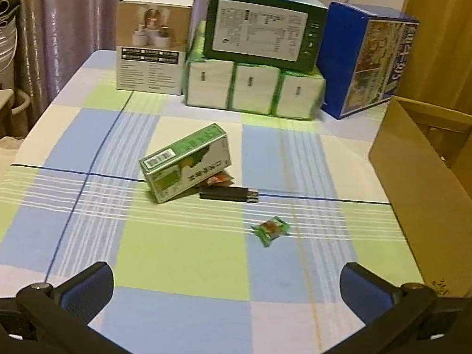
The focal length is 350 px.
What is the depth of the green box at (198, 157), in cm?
45.3
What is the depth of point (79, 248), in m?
0.37
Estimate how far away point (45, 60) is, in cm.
151.0
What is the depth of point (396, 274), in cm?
40.3
